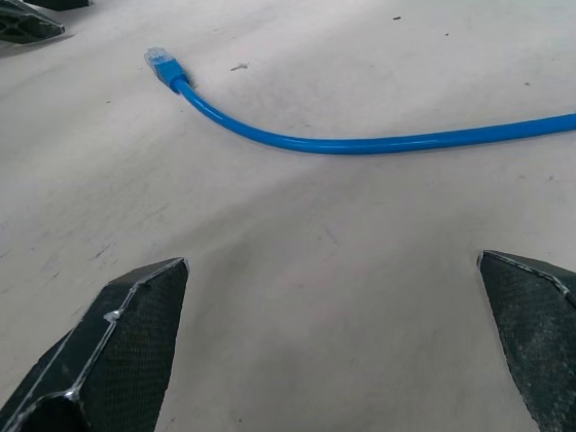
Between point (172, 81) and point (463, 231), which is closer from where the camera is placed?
point (463, 231)

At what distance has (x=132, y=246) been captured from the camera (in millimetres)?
129

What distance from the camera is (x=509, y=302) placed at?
8.3cm

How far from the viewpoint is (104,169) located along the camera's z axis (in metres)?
0.158

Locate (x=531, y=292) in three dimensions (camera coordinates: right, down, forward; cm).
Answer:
(4.7, 1.5, 7.7)

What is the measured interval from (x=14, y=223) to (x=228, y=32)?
0.135 meters

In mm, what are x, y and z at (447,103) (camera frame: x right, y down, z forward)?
(56, -40, 142)

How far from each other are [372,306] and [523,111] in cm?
8.7

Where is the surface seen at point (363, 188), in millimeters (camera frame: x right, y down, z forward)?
(24, -8, 127)

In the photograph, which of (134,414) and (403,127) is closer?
(134,414)

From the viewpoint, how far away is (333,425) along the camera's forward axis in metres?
0.088

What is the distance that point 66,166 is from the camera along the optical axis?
163 mm

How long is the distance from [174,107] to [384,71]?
0.089 m

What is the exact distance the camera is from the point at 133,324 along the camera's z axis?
71 mm

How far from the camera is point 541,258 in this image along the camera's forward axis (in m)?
0.103

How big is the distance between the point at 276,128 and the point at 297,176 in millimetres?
27

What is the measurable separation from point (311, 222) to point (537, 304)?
0.210ft

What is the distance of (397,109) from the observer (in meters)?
0.145

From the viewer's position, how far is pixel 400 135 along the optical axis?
0.137 metres

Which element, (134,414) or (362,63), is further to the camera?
(362,63)

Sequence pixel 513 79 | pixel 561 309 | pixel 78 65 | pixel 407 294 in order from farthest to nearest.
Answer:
pixel 78 65 → pixel 513 79 → pixel 407 294 → pixel 561 309

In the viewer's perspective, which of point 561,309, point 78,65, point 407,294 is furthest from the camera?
point 78,65

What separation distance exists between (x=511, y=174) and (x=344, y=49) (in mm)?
94
